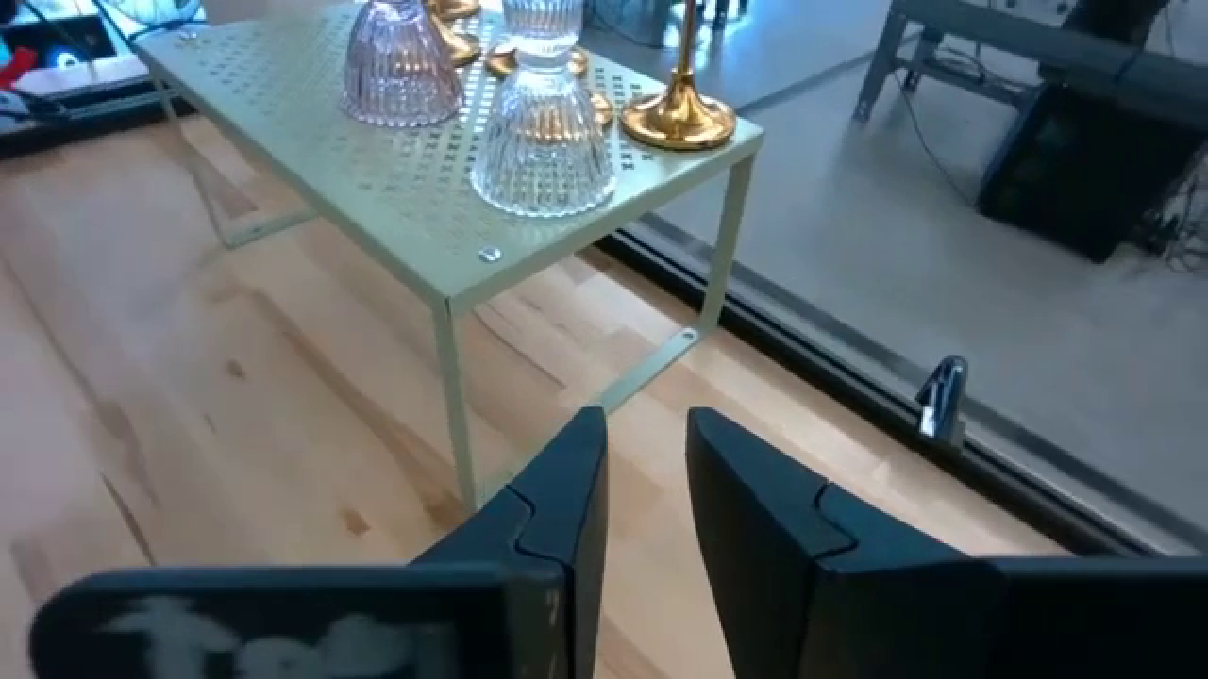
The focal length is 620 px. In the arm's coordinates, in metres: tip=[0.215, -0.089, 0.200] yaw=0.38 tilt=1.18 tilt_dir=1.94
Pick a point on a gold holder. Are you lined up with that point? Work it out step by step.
Gold holder: at (676, 119)
Going straight down, the gripper lands: below the image
Error right in the image ~ 0.031 m
Error up in the image ~ 0.257 m
Image right, in the arm's axes = (cos(yaw), sin(yaw)) = (cos(0.38), sin(0.38)) = (0.929, 0.371)
Image up, in the arm's axes = (-sin(yaw), cos(yaw)) = (-0.371, 0.929)
Move = error right * image right + error up * image up = 0.031 * (0.929, 0.371) + 0.257 * (-0.371, 0.929) = (-0.067, 0.250) m
New position = tip + move = (0.215, -0.089) + (-0.067, 0.250) = (0.148, 0.161) m
Length of the move = sqrt((-0.067)**2 + 0.250**2) = 0.259 m
Lined up (within 0.02 m)? 0.259 >= 0.02, so no
